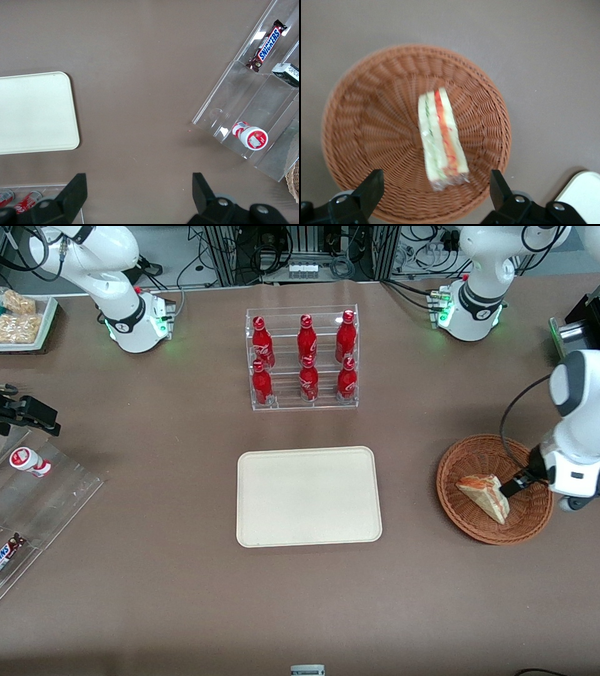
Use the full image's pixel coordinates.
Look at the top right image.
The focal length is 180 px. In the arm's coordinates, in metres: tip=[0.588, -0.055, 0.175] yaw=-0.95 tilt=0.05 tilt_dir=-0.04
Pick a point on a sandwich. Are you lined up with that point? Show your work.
Sandwich: at (441, 138)
Going straight down, the gripper lands at: (440, 151)
Gap right in the picture ≈ 0.002 m
Gap up in the picture ≈ 0.013 m
Picture right, in the arm's axes = (cos(yaw), sin(yaw)) = (cos(-0.95), sin(-0.95)) = (0.582, -0.813)
Picture up, in the arm's axes = (-sin(yaw), cos(yaw)) = (0.813, 0.582)
Move = gap right × picture right + gap up × picture up = 0.002 × (0.582, -0.813) + 0.013 × (0.813, 0.582) = (0.012, 0.006) m
New position = tip + move = (0.588, -0.055) + (0.012, 0.006) = (0.600, -0.049) m
Distance to move = √(0.012² + 0.006²) = 0.013 m
Lined up (within 0.02 m)? 0.013 < 0.02, so yes
